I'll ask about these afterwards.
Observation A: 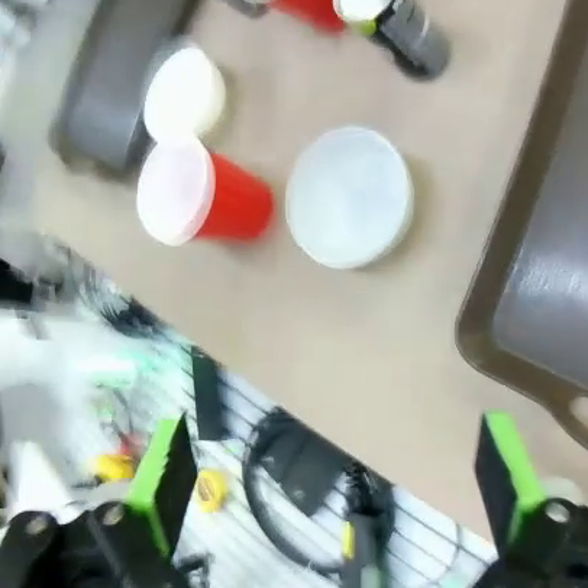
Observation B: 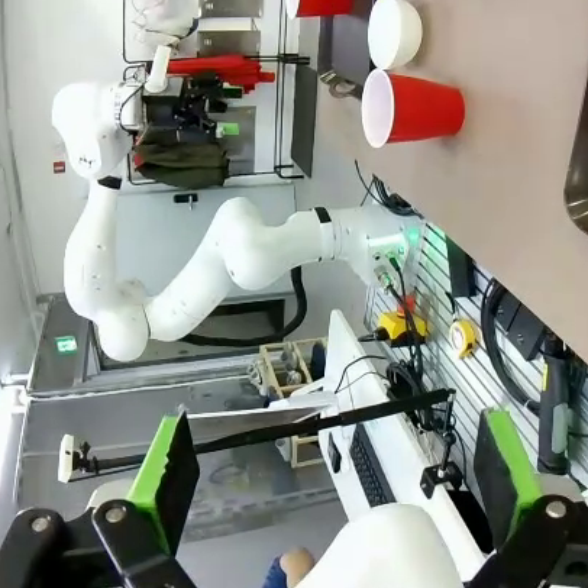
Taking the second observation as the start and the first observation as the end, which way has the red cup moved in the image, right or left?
left
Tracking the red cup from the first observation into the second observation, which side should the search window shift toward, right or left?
right
